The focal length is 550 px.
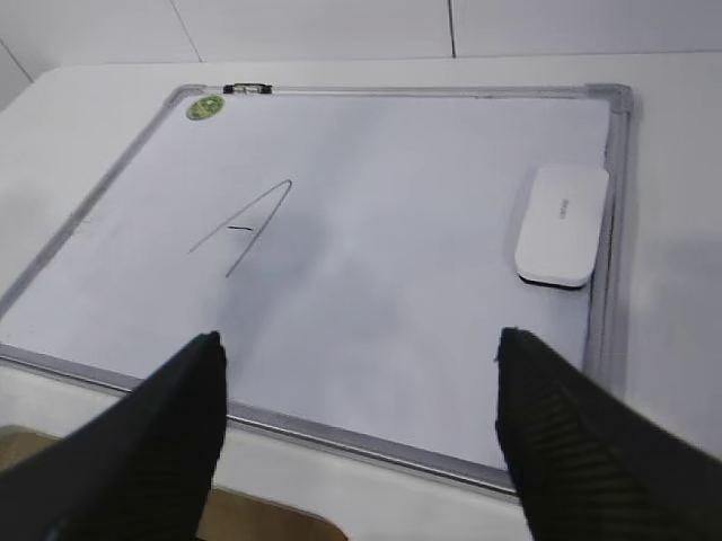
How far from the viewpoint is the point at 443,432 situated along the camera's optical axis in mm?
407

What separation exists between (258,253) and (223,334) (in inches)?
3.79

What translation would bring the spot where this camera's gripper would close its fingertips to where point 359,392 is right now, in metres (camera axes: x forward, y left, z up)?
(0.320, 0.002, -0.088)

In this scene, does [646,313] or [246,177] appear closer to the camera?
[646,313]

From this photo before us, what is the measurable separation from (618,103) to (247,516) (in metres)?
0.532

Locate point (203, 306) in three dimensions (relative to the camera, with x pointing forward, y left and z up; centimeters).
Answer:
(53.7, 15.5, -5.4)

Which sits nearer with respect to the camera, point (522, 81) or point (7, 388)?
point (7, 388)

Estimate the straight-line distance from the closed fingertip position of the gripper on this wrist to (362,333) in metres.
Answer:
0.359

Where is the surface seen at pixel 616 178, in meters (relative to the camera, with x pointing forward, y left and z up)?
(0.527, -0.239, 0.068)

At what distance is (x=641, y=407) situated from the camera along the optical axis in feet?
1.302

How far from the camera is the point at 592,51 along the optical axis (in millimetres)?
664

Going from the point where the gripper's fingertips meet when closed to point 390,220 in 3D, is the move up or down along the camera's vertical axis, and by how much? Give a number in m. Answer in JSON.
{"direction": "up", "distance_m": 0.055}

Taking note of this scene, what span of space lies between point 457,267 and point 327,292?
0.399 feet

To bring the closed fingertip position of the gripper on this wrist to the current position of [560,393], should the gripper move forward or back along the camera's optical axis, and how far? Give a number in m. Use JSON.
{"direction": "back", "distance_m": 0.031}

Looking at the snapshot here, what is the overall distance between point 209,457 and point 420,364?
0.348 meters

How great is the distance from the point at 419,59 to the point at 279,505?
0.568m

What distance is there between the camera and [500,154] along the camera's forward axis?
0.582m

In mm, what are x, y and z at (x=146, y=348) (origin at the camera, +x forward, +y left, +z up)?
(519, 203, -92)

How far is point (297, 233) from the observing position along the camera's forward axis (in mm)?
572

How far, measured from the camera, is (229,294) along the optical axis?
0.540 m

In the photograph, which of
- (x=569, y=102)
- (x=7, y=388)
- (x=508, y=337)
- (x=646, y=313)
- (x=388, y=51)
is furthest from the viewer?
(x=388, y=51)

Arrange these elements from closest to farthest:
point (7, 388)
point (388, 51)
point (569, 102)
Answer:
point (7, 388)
point (569, 102)
point (388, 51)

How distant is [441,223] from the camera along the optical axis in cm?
53.9

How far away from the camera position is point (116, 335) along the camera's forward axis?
1.766 feet

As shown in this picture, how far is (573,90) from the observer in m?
0.621

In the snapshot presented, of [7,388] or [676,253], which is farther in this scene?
[7,388]

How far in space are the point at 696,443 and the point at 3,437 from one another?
0.558 meters
